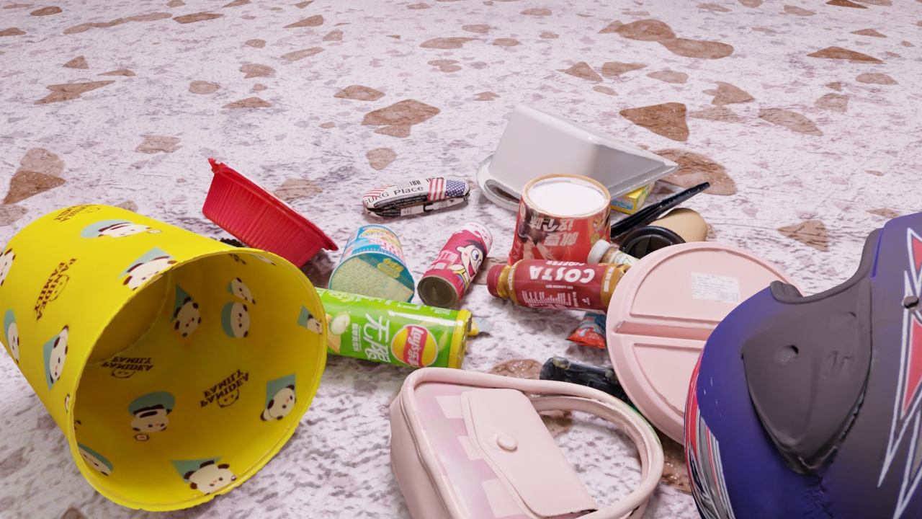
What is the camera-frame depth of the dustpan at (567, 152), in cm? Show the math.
Edges: (514, 107), (677, 169)
Physical span parallel to the image plane ≈ 26.5 cm
Span in pixels = √((677 − 514)² + (169 − 107)²) = 174 px
Focal length ≈ 660 px
Depth = focal length × physical span / span in pixels = 660 × 26.5 / 174 = 100.5 cm
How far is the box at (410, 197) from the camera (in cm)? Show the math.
Edges: (362, 205), (470, 187)
Physical span parallel to the image plane ≈ 16.2 cm
Span in pixels = √((470 − 362)² + (205 − 187)²) = 109 px
Depth = focal length × physical span / span in pixels = 660 × 16.2 / 109 = 98.1 cm
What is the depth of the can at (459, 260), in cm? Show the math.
Edges: (482, 224), (429, 305)
Physical span parallel to the image plane ≈ 12.1 cm
Span in pixels = √((482 − 429)² + (305 − 224)²) = 97 px
Depth = focal length × physical span / span in pixels = 660 × 12.1 / 97 = 82.3 cm
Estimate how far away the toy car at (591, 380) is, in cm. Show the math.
Edges: (539, 372), (628, 397)
Physical span parallel to the image plane ≈ 9.3 cm
Span in pixels = √((628 − 539)² + (397 − 372)²) = 92 px
Depth = focal length × physical span / span in pixels = 660 × 9.3 / 92 = 66.7 cm
